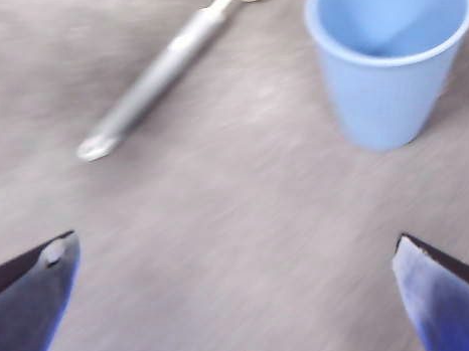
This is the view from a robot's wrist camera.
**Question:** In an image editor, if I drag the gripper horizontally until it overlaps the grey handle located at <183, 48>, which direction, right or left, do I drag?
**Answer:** Left

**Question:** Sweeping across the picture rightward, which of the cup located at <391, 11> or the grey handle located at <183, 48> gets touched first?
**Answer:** The grey handle

